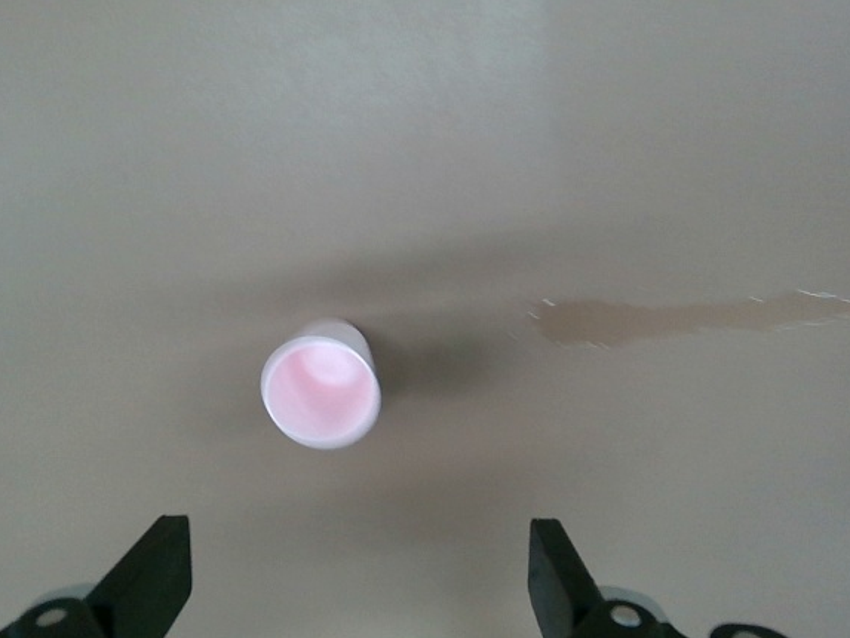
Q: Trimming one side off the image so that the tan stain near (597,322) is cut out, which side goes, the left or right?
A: right
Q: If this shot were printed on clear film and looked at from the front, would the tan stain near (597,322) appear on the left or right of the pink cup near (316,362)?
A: right
